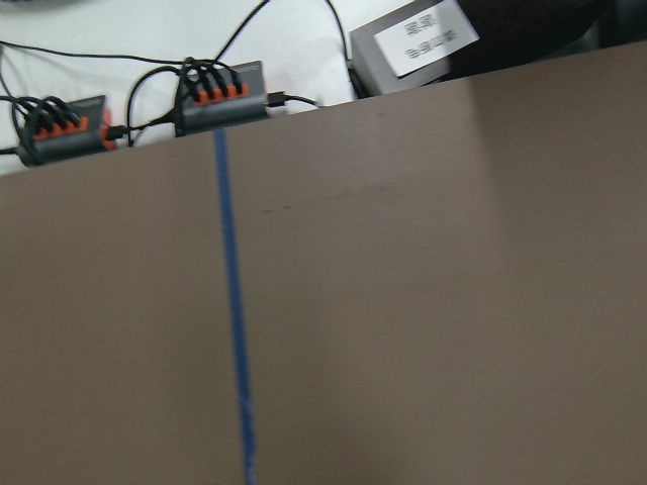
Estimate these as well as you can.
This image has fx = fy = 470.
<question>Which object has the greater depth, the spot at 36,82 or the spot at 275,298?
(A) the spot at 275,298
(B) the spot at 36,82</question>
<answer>B</answer>
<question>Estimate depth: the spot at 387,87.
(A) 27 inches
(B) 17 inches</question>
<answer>B</answer>
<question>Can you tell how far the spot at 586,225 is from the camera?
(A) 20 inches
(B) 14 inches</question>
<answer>B</answer>
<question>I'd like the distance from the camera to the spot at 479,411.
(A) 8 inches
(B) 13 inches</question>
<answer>B</answer>
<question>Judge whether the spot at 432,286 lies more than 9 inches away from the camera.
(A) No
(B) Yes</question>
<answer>B</answer>
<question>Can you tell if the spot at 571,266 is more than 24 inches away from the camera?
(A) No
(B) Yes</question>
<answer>A</answer>
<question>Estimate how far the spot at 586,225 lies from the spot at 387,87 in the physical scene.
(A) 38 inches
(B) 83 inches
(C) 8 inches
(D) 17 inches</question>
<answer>C</answer>
